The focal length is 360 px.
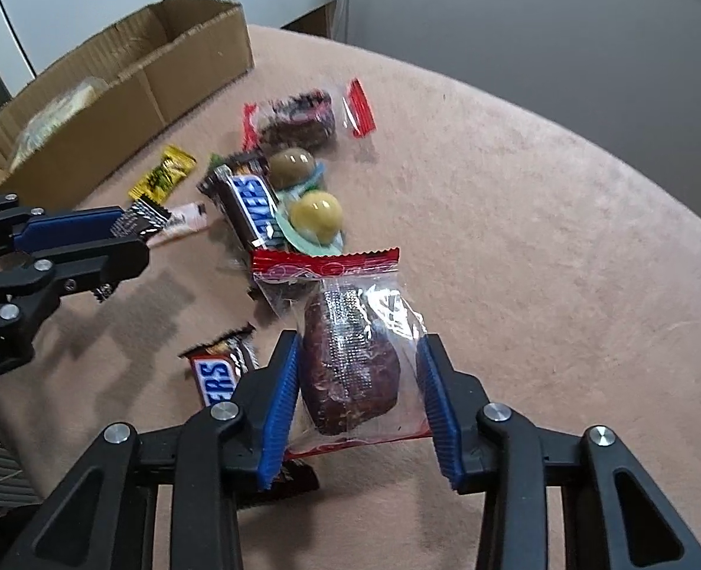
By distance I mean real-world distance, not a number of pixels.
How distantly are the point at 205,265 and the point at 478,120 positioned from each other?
0.686 ft

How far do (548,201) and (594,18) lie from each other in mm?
502

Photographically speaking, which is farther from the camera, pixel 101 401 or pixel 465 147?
pixel 465 147

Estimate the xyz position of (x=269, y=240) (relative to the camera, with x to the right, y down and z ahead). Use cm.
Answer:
(-3.8, -2.1, 16.8)

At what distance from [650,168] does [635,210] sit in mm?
540

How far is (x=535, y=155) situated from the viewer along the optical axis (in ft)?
0.71

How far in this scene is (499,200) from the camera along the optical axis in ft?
0.66

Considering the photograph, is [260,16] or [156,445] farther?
[260,16]

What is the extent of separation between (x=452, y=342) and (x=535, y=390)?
49mm

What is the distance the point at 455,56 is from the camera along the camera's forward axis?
60.9 cm

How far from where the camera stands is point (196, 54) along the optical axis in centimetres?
21.5

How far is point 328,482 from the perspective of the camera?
141 millimetres

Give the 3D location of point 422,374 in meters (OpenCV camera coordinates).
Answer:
(0.021, 0.027, 0.104)

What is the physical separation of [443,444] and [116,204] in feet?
0.80

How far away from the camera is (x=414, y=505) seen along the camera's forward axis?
0.441ft

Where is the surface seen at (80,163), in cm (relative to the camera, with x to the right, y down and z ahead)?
(-18.9, -7.9, 19.1)

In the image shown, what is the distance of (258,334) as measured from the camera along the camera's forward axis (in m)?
0.17

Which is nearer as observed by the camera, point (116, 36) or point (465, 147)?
point (465, 147)

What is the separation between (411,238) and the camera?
0.632 ft

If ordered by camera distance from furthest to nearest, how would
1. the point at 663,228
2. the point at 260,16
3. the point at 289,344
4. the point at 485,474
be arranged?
the point at 260,16 > the point at 663,228 > the point at 289,344 > the point at 485,474

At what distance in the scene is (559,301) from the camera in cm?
17.3

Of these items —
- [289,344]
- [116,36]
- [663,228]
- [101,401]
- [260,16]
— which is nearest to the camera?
[289,344]

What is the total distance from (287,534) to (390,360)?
0.321ft
